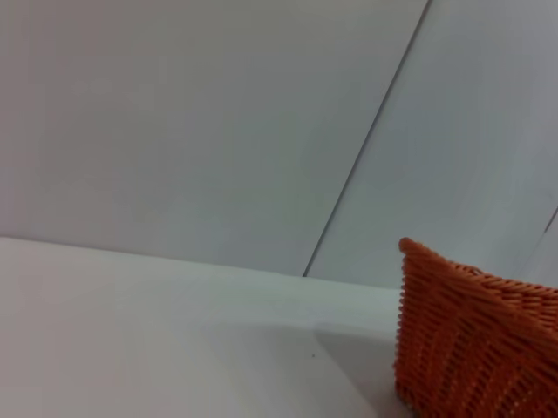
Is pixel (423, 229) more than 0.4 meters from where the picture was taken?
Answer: yep
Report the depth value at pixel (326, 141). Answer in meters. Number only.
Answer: 0.525
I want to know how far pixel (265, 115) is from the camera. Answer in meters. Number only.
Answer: 0.482
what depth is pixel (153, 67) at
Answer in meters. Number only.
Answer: 0.420
